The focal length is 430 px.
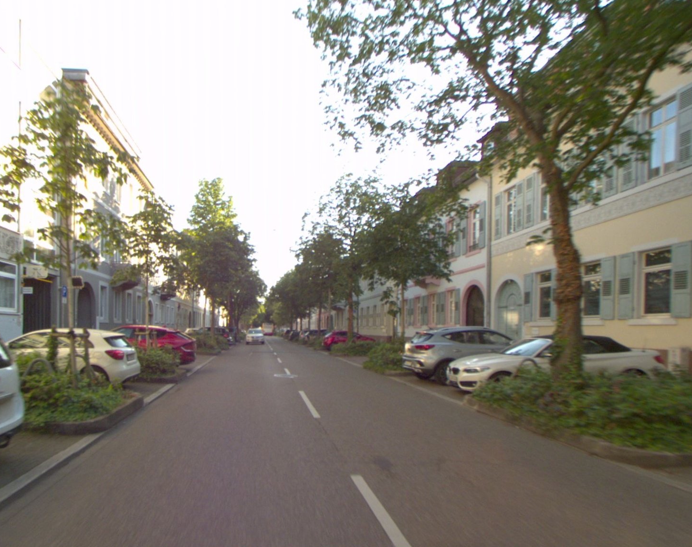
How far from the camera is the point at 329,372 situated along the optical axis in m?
15.8

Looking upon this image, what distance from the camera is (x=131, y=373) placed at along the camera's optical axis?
29.6ft

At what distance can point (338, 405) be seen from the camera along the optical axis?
9.03 m

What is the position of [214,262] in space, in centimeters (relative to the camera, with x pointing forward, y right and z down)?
(2275, -720, -62)

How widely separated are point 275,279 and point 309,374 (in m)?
49.2

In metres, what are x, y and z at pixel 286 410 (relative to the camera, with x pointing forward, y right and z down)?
(8.20, -1.19, 2.66)

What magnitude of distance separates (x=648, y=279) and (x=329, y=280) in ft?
71.5

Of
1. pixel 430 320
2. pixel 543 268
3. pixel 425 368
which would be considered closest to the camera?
pixel 425 368

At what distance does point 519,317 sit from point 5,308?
20.9 m

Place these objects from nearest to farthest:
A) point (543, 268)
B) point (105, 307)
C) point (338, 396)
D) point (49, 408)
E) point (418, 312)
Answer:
1. point (49, 408)
2. point (338, 396)
3. point (543, 268)
4. point (105, 307)
5. point (418, 312)

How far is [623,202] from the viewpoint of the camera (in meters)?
16.1

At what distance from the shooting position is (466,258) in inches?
1015

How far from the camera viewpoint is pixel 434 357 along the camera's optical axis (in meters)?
12.9

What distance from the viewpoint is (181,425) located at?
677cm

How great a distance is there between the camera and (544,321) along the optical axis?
19.4 m

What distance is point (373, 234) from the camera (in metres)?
16.8

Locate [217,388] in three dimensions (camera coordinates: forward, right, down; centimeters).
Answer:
(1106, -350, 310)

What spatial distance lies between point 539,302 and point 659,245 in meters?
5.55

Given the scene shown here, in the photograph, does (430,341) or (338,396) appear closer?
(338,396)

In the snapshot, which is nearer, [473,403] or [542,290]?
[473,403]

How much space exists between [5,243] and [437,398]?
48.7ft

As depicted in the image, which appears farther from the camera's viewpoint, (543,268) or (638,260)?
(543,268)

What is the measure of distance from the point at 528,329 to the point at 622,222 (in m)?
5.63
